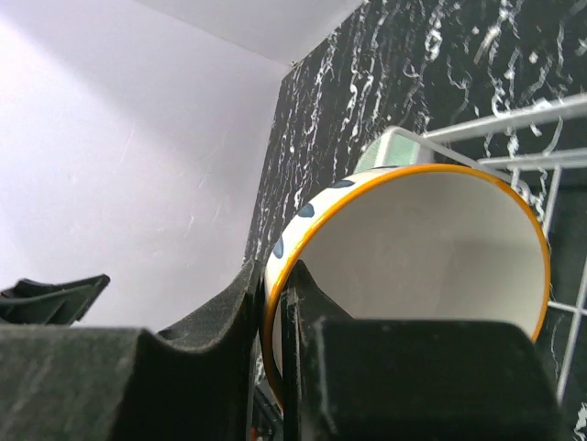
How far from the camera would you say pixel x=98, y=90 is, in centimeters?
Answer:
79.6
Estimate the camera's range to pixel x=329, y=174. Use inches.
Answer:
23.1
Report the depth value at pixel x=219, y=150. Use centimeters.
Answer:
90.7
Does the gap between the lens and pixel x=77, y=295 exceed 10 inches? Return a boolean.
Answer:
True
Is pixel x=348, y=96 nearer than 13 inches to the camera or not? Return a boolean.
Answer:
False
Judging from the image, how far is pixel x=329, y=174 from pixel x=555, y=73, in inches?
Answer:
13.5
